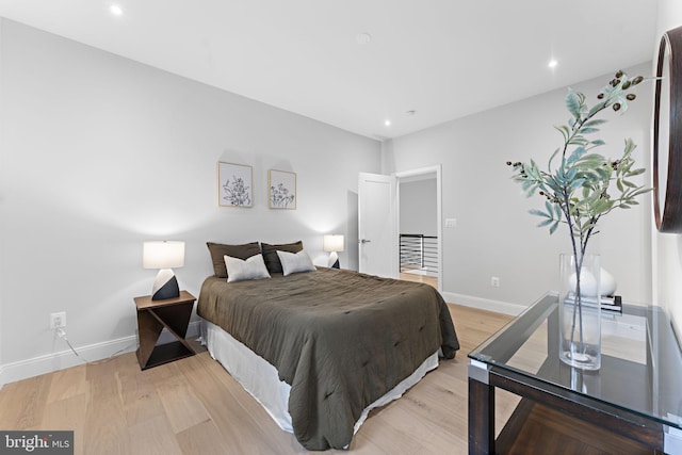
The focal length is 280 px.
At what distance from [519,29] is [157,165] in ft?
11.3

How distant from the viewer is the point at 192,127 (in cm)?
306

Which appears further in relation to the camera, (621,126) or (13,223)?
(621,126)

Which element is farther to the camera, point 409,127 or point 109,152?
point 409,127

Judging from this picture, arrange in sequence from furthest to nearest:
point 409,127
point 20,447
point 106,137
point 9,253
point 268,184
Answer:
point 409,127 > point 268,184 > point 106,137 > point 9,253 > point 20,447

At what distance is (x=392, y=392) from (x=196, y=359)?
1.75 meters

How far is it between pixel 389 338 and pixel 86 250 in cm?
266

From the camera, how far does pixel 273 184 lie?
3.69 metres

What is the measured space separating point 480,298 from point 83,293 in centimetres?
441

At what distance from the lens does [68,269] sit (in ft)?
7.82

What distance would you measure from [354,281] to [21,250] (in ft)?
8.85

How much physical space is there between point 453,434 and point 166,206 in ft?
10.1

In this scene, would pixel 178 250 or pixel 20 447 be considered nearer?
pixel 20 447

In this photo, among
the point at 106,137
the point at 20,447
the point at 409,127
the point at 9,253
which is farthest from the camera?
the point at 409,127

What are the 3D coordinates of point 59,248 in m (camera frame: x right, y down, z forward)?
(-2.34, 0.18, 2.35)

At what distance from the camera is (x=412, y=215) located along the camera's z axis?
8.71 m

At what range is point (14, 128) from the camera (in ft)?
7.16

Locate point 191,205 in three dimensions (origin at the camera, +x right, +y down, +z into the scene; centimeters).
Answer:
(-162, -24, 305)

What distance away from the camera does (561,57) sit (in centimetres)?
265

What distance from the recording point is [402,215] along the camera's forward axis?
29.3ft

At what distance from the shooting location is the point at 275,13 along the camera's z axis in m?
2.11

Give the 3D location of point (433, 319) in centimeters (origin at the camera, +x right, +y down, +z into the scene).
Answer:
(74, 74, 228)

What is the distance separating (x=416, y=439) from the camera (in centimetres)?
157
